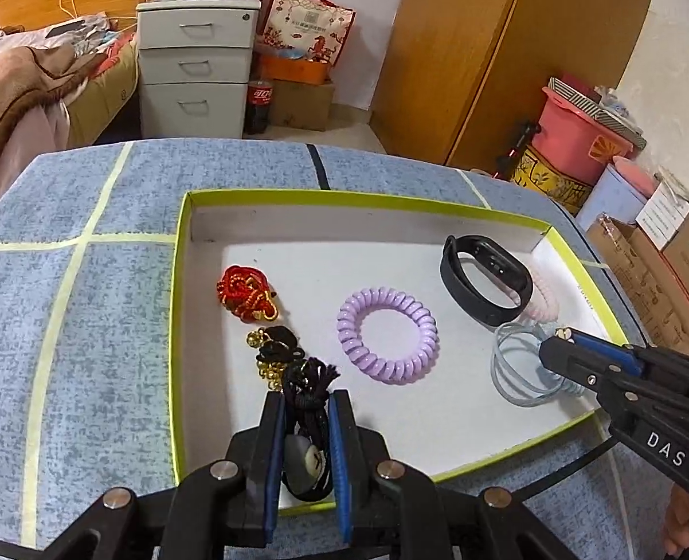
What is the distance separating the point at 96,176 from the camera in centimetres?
20.3

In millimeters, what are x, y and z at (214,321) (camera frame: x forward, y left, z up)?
(153, 59, -19)

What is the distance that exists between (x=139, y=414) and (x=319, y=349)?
3.35 inches

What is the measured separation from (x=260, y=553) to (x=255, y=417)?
2.17 inches

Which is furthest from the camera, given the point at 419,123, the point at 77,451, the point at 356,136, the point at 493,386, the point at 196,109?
the point at 356,136

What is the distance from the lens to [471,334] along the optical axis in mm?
192

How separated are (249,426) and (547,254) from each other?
266mm

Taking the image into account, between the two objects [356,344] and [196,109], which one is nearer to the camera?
[356,344]

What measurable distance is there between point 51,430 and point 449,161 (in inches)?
44.65

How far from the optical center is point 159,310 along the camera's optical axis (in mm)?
150

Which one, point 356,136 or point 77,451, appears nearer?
point 77,451

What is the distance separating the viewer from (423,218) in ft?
0.73

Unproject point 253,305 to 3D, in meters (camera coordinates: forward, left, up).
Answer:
(0.155, 0.041, -0.011)

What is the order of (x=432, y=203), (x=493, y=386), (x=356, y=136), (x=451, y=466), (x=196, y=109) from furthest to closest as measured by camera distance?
(x=356, y=136)
(x=196, y=109)
(x=432, y=203)
(x=493, y=386)
(x=451, y=466)

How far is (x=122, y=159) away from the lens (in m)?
0.22

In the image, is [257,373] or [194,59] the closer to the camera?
[257,373]

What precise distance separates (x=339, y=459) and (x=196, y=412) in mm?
73

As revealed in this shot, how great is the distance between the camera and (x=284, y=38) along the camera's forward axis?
1.18m

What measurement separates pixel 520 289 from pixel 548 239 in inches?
3.65

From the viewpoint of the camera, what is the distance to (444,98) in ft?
3.30

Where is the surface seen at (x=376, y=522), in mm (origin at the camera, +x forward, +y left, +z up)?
(59, -8, -48)

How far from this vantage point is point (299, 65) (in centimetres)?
124.0

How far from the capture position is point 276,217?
0.627ft
